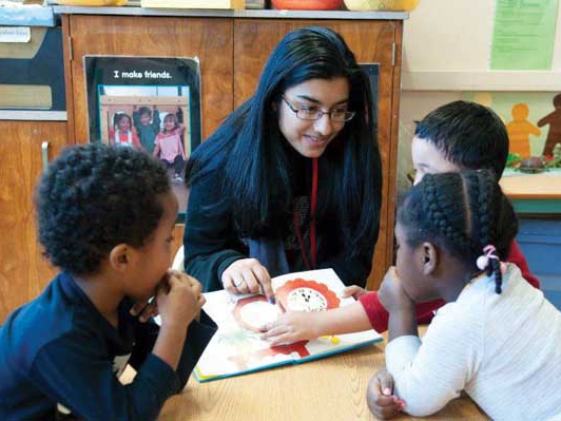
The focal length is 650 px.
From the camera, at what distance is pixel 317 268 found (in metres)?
1.63

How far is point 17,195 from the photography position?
250 centimetres

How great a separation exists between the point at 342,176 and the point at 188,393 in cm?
75

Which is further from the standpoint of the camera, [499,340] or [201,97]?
[201,97]

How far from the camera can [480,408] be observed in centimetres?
98

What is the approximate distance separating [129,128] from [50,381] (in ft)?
5.70

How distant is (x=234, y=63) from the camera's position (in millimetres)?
2373

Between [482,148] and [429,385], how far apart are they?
0.59m

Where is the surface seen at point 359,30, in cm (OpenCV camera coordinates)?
(29, -66, 235)

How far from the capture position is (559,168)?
288 cm

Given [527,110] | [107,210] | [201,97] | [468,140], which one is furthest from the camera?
[527,110]

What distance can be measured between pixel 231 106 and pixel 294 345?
145 cm

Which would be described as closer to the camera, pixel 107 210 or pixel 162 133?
pixel 107 210

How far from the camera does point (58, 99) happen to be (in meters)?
2.44

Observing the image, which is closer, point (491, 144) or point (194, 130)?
point (491, 144)

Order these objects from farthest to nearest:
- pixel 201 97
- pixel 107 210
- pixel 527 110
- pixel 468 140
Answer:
pixel 527 110 > pixel 201 97 > pixel 468 140 > pixel 107 210

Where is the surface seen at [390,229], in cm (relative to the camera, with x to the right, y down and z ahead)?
(44, 8, 254)

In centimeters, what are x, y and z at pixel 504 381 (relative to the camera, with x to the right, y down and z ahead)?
(32, 24, 90)

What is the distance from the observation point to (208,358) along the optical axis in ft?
3.58

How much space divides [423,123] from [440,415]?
0.67m

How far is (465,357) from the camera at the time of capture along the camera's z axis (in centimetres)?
90

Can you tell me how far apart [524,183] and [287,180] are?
1464 millimetres

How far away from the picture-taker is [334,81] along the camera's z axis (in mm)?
1408
